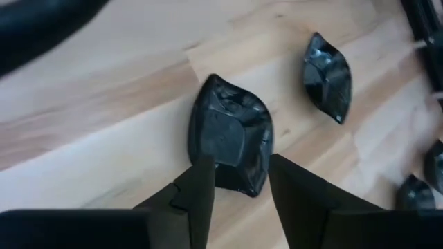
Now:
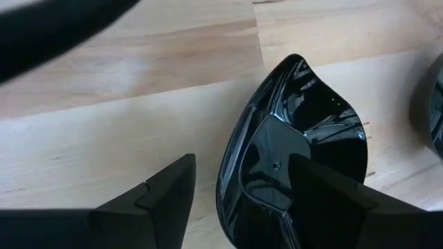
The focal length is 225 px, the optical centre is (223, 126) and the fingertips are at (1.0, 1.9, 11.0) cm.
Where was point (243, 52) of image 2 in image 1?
[186, 78]
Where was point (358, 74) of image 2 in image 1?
[260, 73]
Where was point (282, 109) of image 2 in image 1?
[216, 105]
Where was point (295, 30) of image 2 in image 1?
[213, 58]
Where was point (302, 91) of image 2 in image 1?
[221, 93]
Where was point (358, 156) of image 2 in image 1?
[268, 123]
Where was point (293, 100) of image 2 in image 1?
[220, 98]
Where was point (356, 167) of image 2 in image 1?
[268, 132]
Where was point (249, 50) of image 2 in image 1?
[189, 76]
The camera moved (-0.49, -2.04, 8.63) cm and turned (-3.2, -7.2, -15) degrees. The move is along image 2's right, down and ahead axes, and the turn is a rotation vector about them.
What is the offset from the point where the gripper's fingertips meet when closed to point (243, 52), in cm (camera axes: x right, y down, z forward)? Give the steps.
Same point in image 1: (186, 78)
Lens distortion: small
With the camera's turn undone = (186, 78) rotated by (3.2, 7.2, 15) degrees = (229, 61)
Shift in x = 229 - 243 = -14 px
Pixels from centre = 229 - 223 = 6 px
Depth = (focal length · move right - pixels from centre · move ahead) / shift = (225 · (-0.49) - 6 · 8.63) / (-14) = (-110.25 - 51.78) / (-14) = -162.03 / (-14) = 11.6 cm
Right of the camera = (x - centre x) · depth / focal length = (243 - 223) · 11.6 / 225 = 1.0 cm
Down from the camera = (y - centre y) · depth / focal length = (52 - 126) · 11.6 / 225 = -3.8 cm
Offset = (right, down, depth) - fingertips = (1.0, -3.8, 11.6) - (1.0, 1.9, 11.0) = (0.0, -5.7, 0.6) cm
Between the fingers? no
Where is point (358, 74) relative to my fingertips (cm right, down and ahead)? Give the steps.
Same point in image 1: (260, 73)
Lens distortion: small
With the camera's turn undone = (260, 73) rotated by (3.2, 7.2, 15) degrees = (305, 73)
Shift in x = 305 - 358 = -53 px
Pixels from centre = 305 - 223 = 82 px
Depth = (focal length · move right - pixels from centre · move ahead) / shift = (225 · (-0.49) - 82 · 8.63) / (-53) = (-110.25 - 707.66) / (-53) = -817.91 / (-53) = 15.4 cm
Right of the camera = (x - centre x) · depth / focal length = (358 - 223) · 15.4 / 225 = 9.2 cm
Down from the camera = (y - centre y) · depth / focal length = (74 - 126) · 15.4 / 225 = -3.6 cm
Offset = (right, down, depth) - fingertips = (9.2, -3.6, 15.4) - (1.0, 1.9, 11.0) = (8.2, -5.5, 4.4) cm
Between the fingers? no
